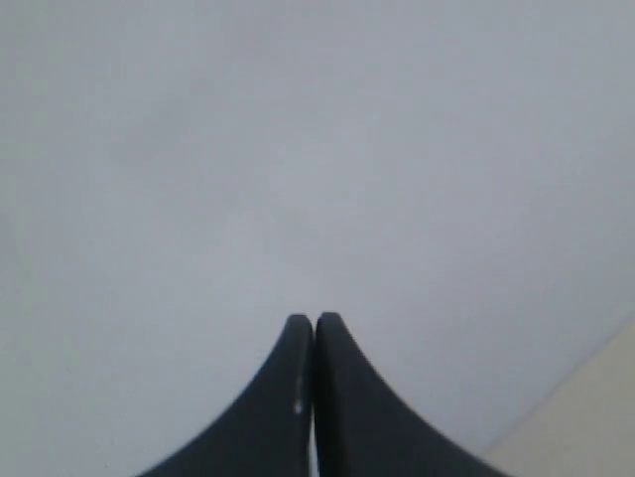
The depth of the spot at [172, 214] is 674 mm.
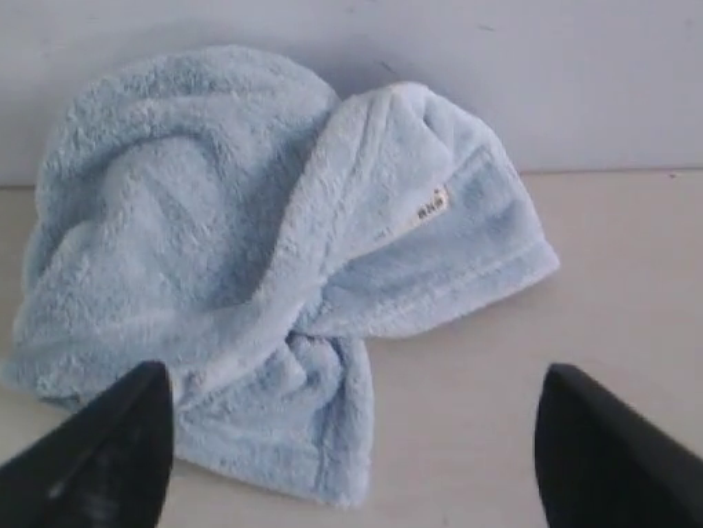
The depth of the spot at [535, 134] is 330 mm.
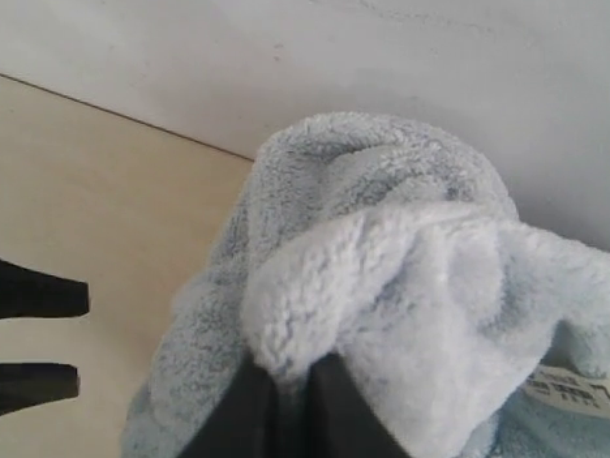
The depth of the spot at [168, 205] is 389 mm.
